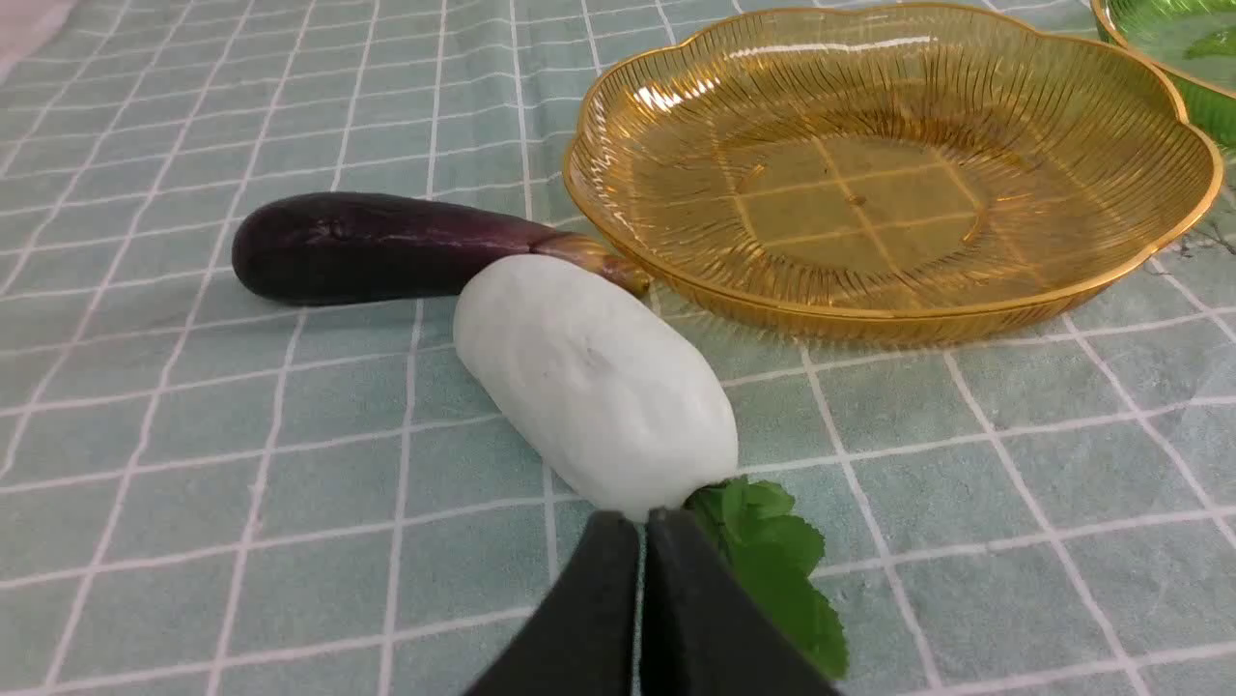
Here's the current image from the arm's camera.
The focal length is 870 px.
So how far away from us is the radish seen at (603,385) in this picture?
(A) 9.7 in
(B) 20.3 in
(A) 9.7 in

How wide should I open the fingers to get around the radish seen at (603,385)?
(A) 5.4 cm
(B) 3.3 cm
(A) 5.4 cm

